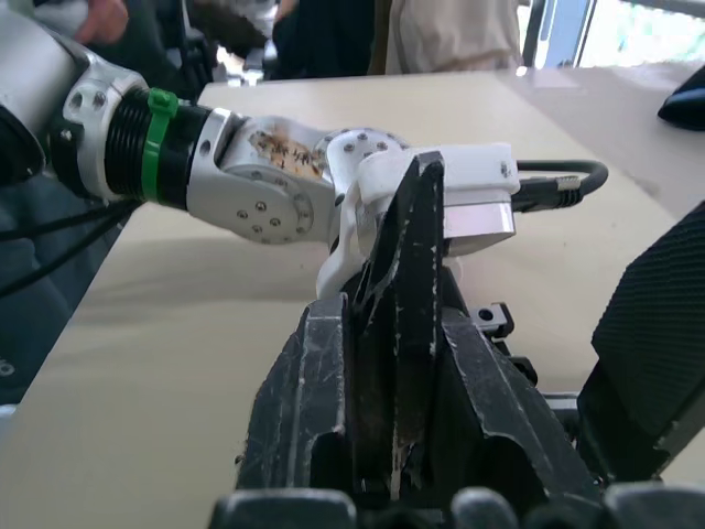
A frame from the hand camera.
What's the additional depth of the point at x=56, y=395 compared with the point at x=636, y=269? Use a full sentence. From the viewpoint, the point at x=56, y=395 is farther than the point at x=636, y=269 by approximately 0.122 metres.
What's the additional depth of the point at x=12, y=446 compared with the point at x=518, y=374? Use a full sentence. From the viewpoint, the point at x=12, y=446 is farther than the point at x=518, y=374 by approximately 0.109 metres.
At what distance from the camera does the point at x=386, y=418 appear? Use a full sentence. Judging by eye, the point at x=386, y=418 is 0.076 metres from the camera.
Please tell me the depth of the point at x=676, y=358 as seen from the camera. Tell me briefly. The point at x=676, y=358 is at a depth of 0.071 metres.
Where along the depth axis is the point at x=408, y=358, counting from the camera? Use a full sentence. From where the picture was taken, the point at x=408, y=358 is about 0.071 metres away.
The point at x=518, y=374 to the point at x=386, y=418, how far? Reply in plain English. Straight-line distance, the point at x=518, y=374 to the point at x=386, y=418: 0.024 metres.
